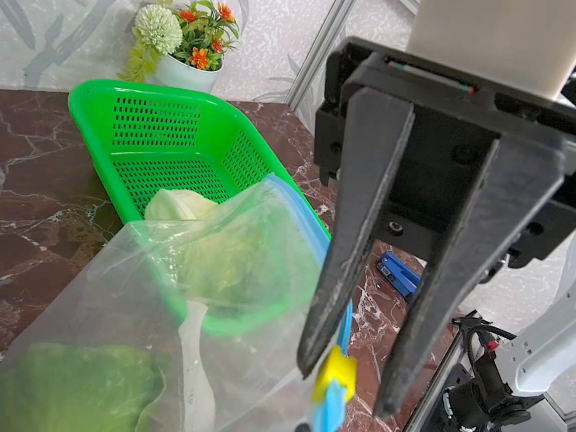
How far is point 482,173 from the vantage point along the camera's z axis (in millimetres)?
93

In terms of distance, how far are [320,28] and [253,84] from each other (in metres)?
0.220

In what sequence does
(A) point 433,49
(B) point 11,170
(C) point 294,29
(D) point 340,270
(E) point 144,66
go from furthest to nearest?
1. (C) point 294,29
2. (E) point 144,66
3. (B) point 11,170
4. (A) point 433,49
5. (D) point 340,270

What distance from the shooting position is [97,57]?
62.2 cm

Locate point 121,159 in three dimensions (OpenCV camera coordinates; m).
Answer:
(-0.248, -0.076, 0.546)

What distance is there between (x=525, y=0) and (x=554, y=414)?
90.9 centimetres

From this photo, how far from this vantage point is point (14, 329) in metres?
0.345

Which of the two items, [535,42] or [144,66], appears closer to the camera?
[535,42]

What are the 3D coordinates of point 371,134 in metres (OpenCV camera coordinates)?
(0.026, -0.023, 0.104)

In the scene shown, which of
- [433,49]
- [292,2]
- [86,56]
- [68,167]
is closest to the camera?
[433,49]

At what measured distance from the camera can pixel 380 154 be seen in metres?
0.101

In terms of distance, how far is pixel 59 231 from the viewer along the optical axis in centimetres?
43.3

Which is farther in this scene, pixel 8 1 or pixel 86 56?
pixel 86 56

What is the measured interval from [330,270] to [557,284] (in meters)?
0.808

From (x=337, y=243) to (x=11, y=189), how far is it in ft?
1.597

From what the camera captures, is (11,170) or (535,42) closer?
(535,42)

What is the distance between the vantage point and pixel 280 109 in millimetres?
945

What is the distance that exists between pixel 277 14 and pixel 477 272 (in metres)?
0.831

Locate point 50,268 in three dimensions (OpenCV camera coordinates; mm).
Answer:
(-262, 57, 399)

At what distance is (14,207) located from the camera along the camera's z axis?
1.400ft

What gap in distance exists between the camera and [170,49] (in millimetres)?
570

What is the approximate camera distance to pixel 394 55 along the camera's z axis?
0.122m

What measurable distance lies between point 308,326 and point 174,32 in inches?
22.97
